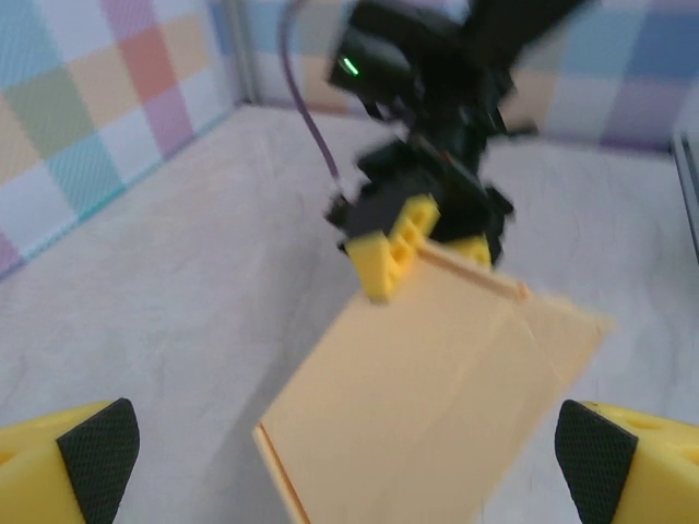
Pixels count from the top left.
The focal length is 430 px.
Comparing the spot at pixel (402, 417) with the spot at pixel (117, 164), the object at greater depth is the spot at pixel (117, 164).
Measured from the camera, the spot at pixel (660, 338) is 37 cm away.
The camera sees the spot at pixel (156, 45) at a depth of 66 cm.
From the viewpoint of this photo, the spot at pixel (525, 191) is 55 cm away.
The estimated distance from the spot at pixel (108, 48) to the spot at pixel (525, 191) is 59 cm.
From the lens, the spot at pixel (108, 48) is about 58 cm away.
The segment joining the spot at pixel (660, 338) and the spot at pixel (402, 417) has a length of 30 cm.
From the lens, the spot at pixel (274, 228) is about 53 cm away.
